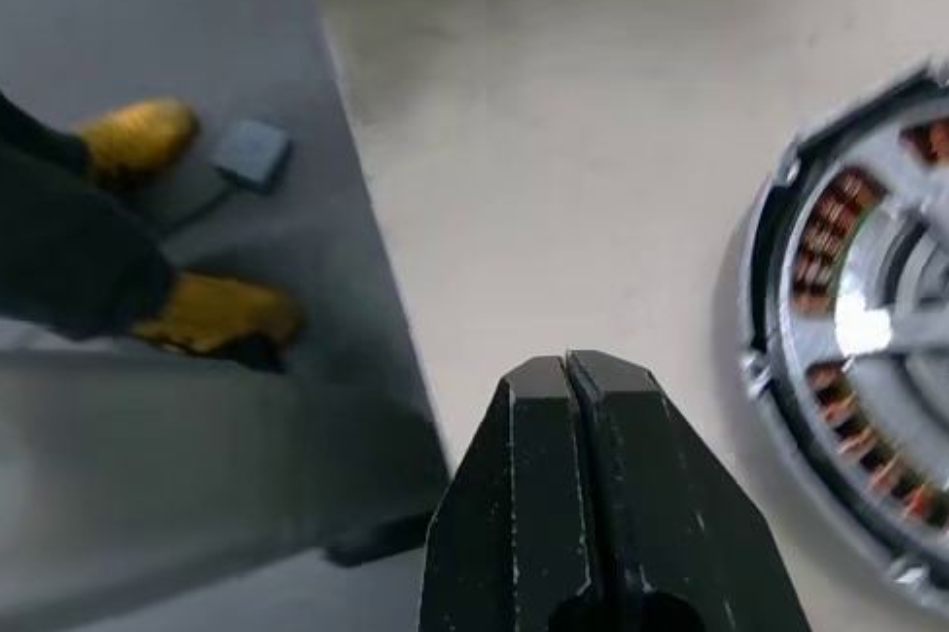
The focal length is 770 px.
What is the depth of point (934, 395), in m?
0.120
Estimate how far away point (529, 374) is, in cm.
8.8
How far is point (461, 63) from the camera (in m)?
0.166
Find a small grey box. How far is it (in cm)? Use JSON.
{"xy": [249, 156], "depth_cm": 94.8}
